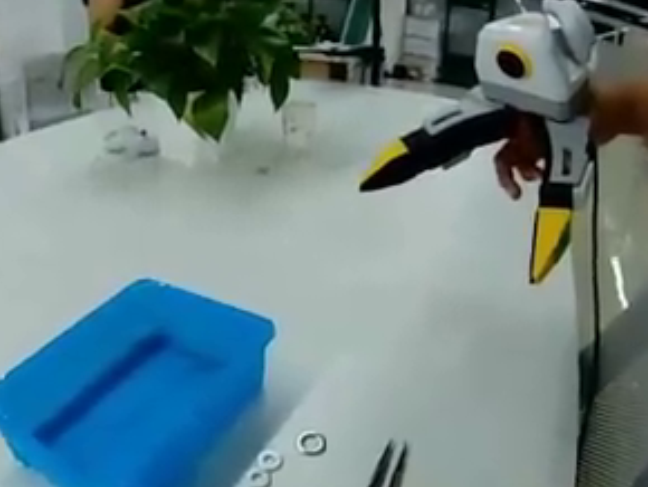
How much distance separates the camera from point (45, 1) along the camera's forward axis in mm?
2472

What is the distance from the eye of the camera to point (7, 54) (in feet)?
8.636

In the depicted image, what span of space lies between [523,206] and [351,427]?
1.867 ft

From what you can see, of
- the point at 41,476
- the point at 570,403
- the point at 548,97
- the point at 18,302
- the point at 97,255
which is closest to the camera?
the point at 41,476

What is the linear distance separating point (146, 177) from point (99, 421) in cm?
50.0

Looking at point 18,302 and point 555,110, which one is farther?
point 18,302

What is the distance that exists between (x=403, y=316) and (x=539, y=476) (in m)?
0.195

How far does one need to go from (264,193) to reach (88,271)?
286mm

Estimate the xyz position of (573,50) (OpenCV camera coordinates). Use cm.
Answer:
(17.3, -13.5, 27.2)

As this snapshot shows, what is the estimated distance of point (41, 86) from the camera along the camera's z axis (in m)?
2.358

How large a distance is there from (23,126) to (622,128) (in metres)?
2.964

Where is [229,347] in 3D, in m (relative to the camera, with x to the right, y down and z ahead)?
(-0.068, 0.074, 0.328)

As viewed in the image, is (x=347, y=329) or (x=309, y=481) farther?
(x=347, y=329)

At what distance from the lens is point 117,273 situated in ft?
1.464

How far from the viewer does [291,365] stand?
0.350 m

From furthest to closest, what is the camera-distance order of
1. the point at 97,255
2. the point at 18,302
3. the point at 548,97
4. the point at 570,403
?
1. the point at 97,255
2. the point at 18,302
3. the point at 570,403
4. the point at 548,97

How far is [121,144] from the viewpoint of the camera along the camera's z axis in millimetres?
814

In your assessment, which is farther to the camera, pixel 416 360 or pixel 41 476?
pixel 416 360

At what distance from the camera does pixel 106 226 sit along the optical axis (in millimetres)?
538

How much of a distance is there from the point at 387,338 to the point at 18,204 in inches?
21.92

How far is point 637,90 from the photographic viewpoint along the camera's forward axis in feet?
1.034

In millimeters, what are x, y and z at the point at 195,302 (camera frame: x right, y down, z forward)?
(-92, 42, 329)

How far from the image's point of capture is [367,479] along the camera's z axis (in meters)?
0.261
